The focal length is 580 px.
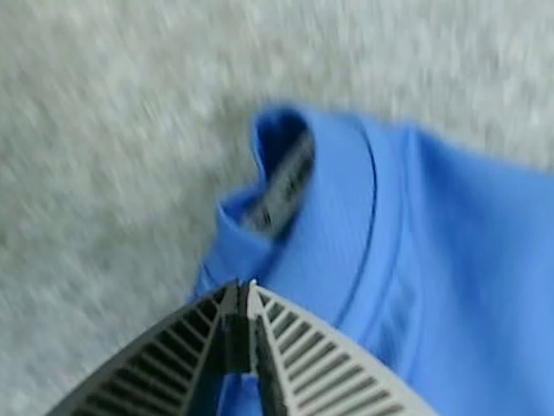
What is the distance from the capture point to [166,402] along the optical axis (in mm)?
95

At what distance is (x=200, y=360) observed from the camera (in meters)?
0.106

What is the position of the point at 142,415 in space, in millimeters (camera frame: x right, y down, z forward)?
(-21, 32, 91)

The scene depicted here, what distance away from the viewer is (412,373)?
0.142 metres

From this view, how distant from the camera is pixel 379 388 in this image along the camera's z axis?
9.5 cm

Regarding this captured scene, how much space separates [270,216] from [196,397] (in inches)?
1.99

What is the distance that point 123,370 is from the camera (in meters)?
0.100

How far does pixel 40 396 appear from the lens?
14.9cm

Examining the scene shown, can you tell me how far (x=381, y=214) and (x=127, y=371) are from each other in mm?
69

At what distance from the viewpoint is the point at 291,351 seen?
0.106m

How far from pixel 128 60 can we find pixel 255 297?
7.6 cm

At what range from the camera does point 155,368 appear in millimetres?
101

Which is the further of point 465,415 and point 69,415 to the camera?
point 465,415

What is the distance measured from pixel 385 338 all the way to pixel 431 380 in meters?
0.016

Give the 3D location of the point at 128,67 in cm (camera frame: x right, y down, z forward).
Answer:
(-4.0, -3.8, 15.7)
